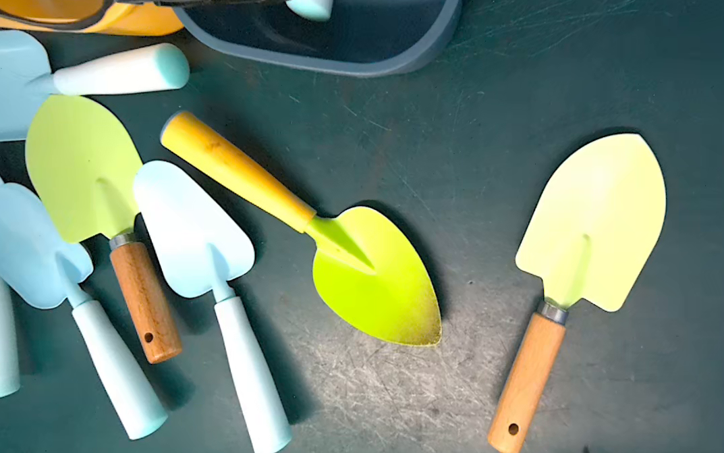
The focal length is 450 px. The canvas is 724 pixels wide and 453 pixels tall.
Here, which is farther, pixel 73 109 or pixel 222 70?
pixel 73 109

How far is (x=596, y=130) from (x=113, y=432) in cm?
42.4

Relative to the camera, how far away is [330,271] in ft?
1.044

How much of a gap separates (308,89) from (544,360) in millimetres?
222

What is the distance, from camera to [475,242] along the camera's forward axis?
288 millimetres

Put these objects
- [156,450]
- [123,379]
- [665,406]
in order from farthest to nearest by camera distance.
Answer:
[156,450] > [123,379] > [665,406]

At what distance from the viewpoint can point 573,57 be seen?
255mm

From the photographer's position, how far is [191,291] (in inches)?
13.87

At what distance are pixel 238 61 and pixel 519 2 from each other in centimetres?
18.6

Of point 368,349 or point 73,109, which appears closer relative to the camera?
point 368,349

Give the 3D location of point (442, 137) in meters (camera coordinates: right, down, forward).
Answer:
(0.053, -0.053, 0.287)

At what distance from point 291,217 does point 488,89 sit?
0.480 feet

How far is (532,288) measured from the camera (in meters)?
0.278

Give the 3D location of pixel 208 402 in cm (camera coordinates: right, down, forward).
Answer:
(-11.4, 12.7, 37.0)

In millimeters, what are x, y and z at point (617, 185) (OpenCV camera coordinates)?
(153, -23, 251)

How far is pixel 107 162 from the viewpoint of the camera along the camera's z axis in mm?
369

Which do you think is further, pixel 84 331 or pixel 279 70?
pixel 84 331

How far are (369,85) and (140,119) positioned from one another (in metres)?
0.170

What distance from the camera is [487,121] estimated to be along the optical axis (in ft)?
0.908

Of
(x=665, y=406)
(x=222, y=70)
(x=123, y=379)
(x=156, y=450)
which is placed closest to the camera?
(x=665, y=406)

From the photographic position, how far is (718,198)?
0.235 meters

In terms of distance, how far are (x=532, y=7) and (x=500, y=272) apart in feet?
0.494

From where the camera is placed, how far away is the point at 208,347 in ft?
1.193
